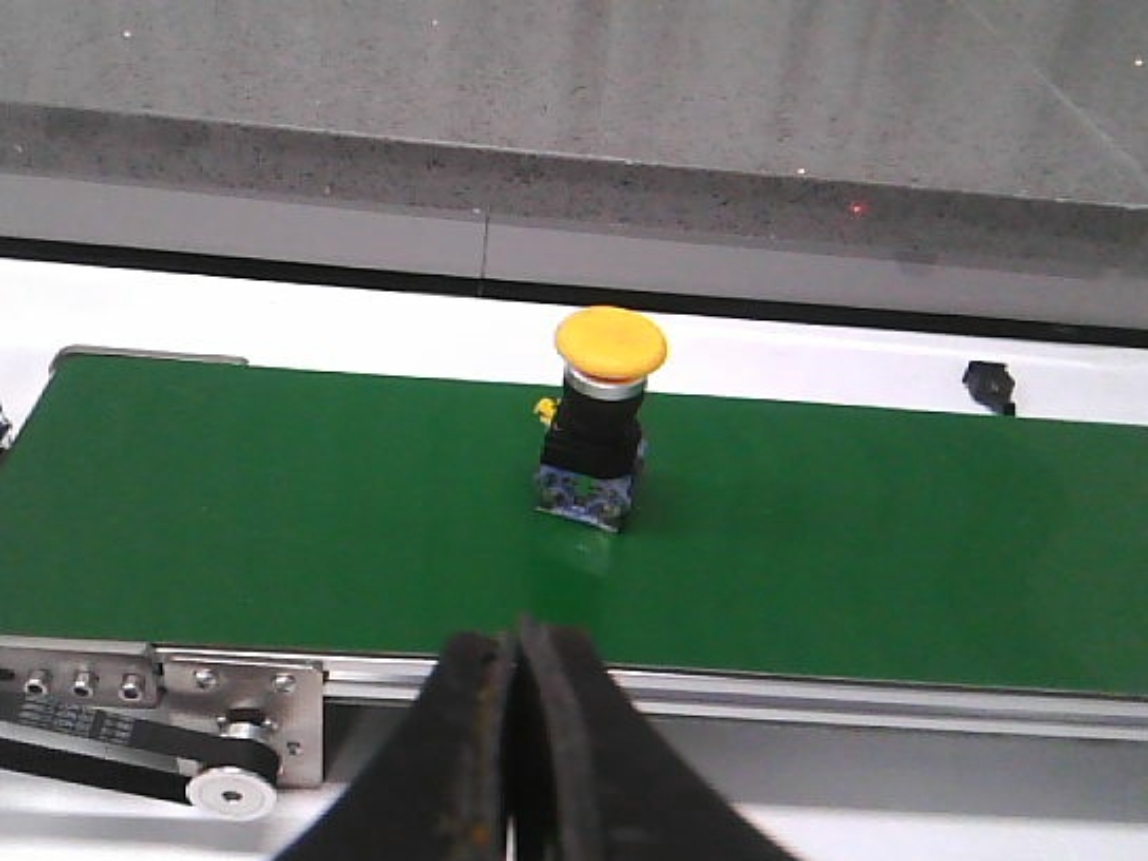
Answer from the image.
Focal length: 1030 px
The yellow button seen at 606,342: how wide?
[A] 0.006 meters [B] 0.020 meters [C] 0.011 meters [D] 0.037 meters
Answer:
D
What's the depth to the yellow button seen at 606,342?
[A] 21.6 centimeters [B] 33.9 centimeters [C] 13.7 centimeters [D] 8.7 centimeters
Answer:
B
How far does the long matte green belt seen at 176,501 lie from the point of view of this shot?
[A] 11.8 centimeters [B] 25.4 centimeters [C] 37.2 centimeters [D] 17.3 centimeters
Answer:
C
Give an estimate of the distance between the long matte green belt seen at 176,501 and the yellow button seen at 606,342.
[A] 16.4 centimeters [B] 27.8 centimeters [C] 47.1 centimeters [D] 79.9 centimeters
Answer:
A
